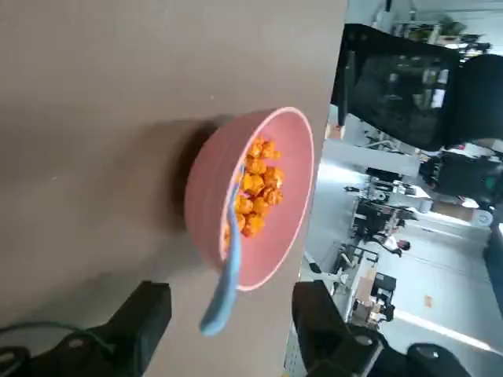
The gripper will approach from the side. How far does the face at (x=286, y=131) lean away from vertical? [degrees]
18°.

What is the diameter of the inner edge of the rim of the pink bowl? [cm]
12.8 cm.

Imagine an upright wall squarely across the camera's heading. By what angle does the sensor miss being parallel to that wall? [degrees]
27°.

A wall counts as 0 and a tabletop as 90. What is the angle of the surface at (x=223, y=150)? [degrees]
19°.

